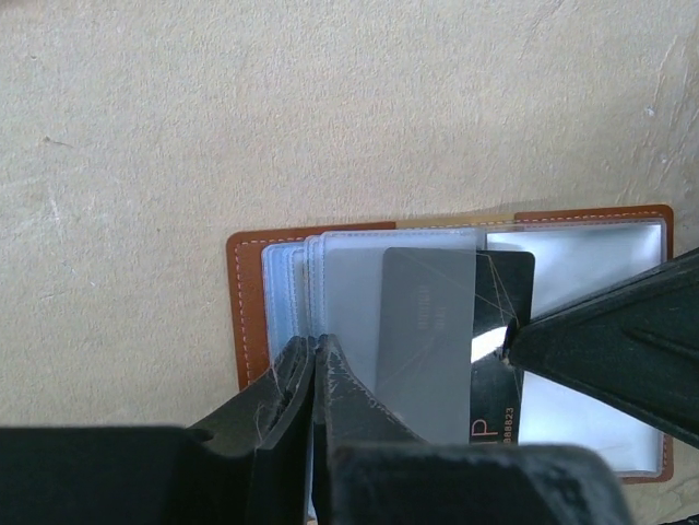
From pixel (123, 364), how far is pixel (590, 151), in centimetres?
18.3 cm

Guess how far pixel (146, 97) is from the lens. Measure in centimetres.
14.4 cm

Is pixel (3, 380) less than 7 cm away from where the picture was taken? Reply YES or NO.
NO

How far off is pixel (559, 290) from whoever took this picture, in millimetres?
167 mm

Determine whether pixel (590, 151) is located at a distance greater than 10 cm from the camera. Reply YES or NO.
YES

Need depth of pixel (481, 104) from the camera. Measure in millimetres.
166 mm

